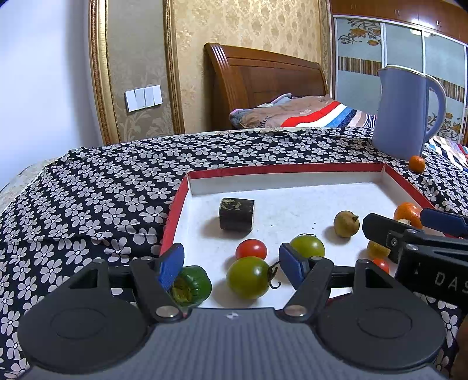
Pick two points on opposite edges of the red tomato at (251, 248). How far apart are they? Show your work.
Physical size: about 2.7 cm
Edges: (236, 248), (267, 249)
Apparent size = sqrt((267 - 236)^2 + (249 - 248)^2) = 31 px
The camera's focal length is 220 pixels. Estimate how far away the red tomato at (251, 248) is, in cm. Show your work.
Distance from the camera = focal length * physical size / apparent size = 220 * 2.7 / 31 = 19.2 cm
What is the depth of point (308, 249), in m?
0.172
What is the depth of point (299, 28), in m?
1.669
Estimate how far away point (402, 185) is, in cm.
25.7
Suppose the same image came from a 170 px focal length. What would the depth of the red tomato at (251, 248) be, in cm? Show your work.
Distance from the camera = focal length * physical size / apparent size = 170 * 2.7 / 31 = 14.8 cm
